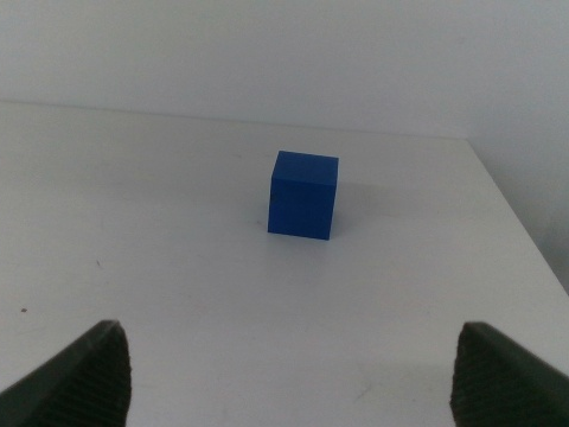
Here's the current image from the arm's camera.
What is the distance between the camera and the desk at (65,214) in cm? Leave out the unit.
44.3
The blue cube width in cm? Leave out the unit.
5.1
